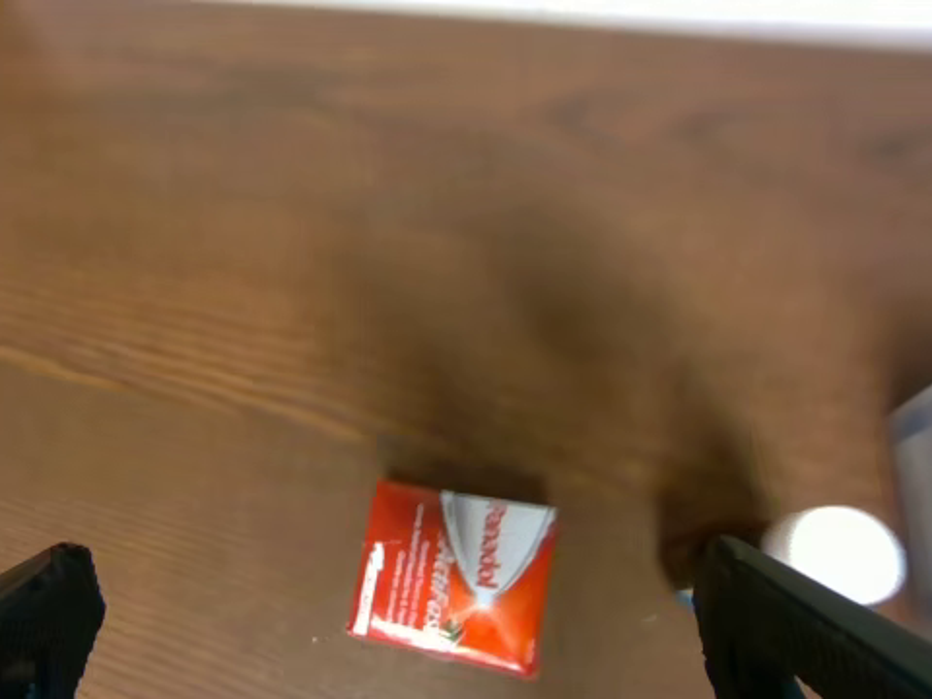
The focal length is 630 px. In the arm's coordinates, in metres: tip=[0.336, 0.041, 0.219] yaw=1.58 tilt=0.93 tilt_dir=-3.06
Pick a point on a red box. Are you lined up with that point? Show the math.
Red box: pixel (451, 589)
Where the gripper would land, going straight down: (420, 638)
Offset right in the image ≈ 0.014 m
Offset up in the image ≈ 0.020 m
Image right, in the arm's axes = (cos(yaw), sin(yaw)) = (cos(1.58), sin(1.58)) = (-0.009, 1.000)
Image up, in the arm's axes = (-sin(yaw), cos(yaw)) = (-1.000, -0.009)
Move = offset right × image right + offset up × image up = 0.014 × (-0.009, 1.000) + 0.020 × (-1.000, -0.009) = (-0.020, 0.014) m
Target = tip + move = (0.336, 0.041) + (-0.020, 0.014) = (0.316, 0.055) m
Length of the move = √((-0.020)² + 0.014²) = 0.024 m
Lined up (within 0.02 m)? 0.024 ≥ 0.02, so no
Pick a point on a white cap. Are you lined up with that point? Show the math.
White cap: pixel (832, 542)
Where the gripper would land, going straight down: (420, 638)
Offset right in the image ≈ 0.132 m
Offset up in the image ≈ 0.024 m
Image right, in the arm's axes = (cos(yaw), sin(yaw)) = (cos(1.58), sin(1.58)) = (-0.009, 1.000)
Image up, in the arm's axes = (-sin(yaw), cos(yaw)) = (-1.000, -0.009)
Move = offset right × image right + offset up × image up = 0.132 × (-0.009, 1.000) + 0.024 × (-1.000, -0.009) = (-0.025, 0.132) m
Target = tip + move = (0.336, 0.041) + (-0.025, 0.132) = (0.311, 0.173) m
Length of the move = √((-0.025)² + 0.132²) = 0.134 m
Lined up (within 0.02 m)? 0.134 ≥ 0.02, so no
